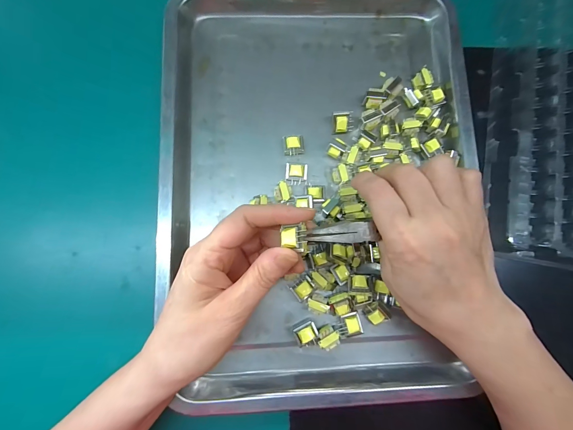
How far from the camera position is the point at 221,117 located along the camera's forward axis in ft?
0.92

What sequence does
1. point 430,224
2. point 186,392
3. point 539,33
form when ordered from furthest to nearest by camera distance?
point 539,33
point 186,392
point 430,224

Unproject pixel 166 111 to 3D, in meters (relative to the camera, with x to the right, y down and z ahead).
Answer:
(-0.108, -0.094, 0.259)

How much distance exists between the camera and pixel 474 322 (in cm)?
17.5

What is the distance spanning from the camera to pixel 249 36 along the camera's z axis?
28.8 centimetres

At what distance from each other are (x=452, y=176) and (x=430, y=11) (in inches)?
8.74

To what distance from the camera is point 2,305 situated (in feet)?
0.98

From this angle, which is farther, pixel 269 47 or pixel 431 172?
pixel 269 47

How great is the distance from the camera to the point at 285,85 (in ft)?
0.94

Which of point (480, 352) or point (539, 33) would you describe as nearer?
point (480, 352)

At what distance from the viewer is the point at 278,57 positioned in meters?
0.29

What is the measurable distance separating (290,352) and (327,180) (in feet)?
0.53

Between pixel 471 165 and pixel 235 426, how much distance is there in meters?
0.32

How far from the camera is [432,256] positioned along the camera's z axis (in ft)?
0.54

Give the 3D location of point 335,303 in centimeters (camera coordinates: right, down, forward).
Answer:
(4.3, 7.5, 24.5)

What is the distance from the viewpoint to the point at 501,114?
0.893 feet

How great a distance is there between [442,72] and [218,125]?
23.4 centimetres

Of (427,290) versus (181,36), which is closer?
(427,290)

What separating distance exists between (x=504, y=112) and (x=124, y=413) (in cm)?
39.7

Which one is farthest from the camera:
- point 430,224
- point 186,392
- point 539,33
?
point 539,33

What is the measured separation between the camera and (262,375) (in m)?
0.26

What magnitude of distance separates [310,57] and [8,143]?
0.32 m

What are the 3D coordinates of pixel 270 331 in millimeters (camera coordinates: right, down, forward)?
(-13, 103, 258)
